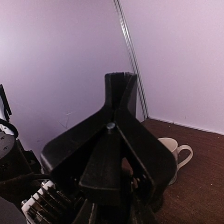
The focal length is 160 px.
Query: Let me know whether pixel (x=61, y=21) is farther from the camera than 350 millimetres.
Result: Yes.
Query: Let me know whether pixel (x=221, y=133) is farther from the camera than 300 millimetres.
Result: Yes.
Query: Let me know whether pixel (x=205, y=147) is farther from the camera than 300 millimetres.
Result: Yes.
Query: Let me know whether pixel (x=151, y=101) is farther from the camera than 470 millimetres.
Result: Yes.
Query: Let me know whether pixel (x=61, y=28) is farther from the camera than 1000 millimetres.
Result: No.
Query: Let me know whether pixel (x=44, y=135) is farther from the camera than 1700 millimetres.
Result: No.
